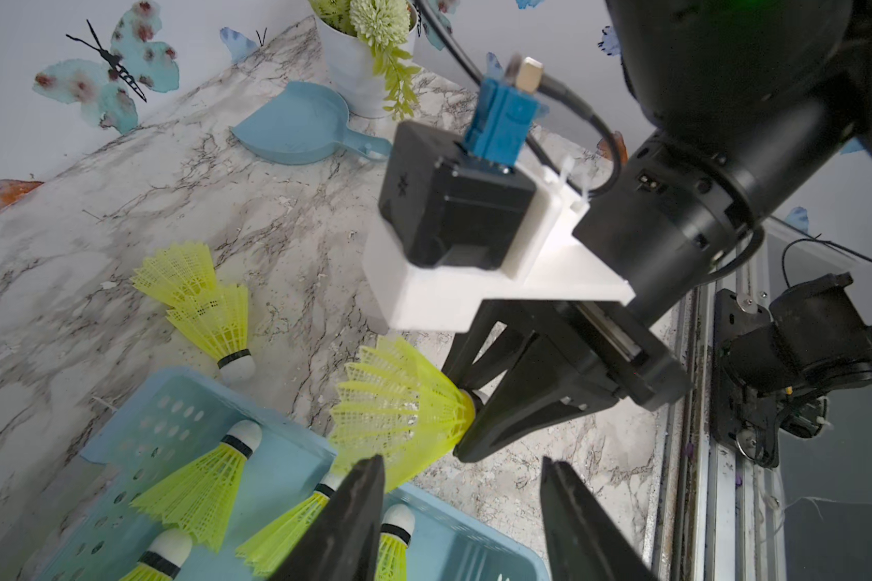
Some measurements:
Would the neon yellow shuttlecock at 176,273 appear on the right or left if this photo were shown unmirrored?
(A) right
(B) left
B
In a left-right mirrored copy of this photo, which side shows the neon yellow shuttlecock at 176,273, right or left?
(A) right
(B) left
A
